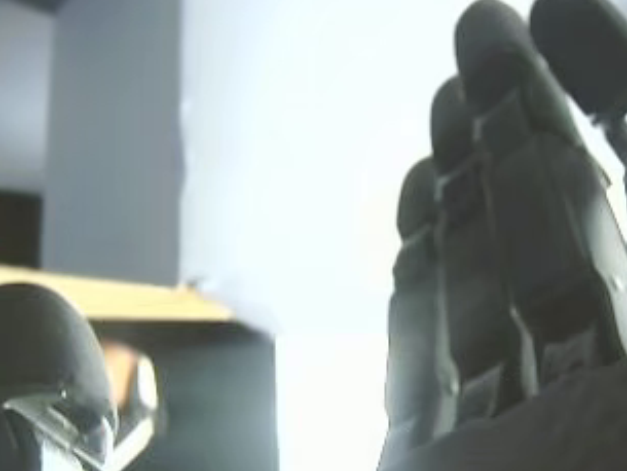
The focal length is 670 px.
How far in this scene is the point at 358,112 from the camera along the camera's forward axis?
0.30 meters

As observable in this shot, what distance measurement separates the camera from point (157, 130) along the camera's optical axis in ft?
0.91

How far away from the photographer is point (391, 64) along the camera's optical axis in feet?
1.05

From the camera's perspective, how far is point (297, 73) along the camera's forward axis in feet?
0.95

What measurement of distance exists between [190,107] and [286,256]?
0.208 ft

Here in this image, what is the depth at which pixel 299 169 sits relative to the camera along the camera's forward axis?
282 mm

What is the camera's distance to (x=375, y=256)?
11.66 inches

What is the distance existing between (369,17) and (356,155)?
0.212 feet

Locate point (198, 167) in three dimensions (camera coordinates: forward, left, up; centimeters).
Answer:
(25.8, 4.0, 2.4)

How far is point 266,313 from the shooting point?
26.3cm

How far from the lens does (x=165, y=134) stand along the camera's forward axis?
0.27m

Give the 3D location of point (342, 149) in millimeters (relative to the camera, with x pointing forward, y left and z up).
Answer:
(296, -13, 37)

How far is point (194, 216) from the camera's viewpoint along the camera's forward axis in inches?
10.01

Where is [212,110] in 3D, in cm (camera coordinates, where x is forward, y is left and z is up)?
(26.5, 3.5, 4.5)
